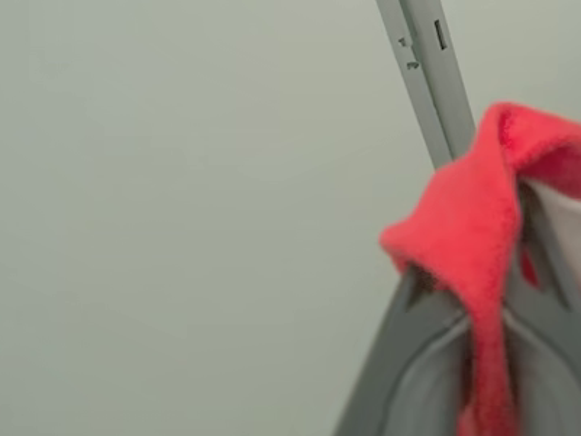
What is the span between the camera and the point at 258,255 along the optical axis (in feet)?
2.394

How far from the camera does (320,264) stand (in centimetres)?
77.0

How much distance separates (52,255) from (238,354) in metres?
0.207

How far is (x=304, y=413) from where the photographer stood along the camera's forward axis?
80.1 cm

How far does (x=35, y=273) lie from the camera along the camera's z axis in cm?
63.0

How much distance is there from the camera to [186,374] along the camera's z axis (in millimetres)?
718

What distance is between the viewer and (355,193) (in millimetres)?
772

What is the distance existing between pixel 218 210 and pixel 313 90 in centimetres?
15.2

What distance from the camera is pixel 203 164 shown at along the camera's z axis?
0.680 meters

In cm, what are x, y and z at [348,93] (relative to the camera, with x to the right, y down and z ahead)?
(6.2, -13.1, 74.1)

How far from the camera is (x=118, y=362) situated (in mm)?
680

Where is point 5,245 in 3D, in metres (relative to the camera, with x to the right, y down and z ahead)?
(-0.217, 0.021, 0.613)

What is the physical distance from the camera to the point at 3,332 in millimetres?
627

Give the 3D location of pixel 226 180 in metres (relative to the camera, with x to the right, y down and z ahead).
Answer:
(-0.056, -0.036, 0.695)
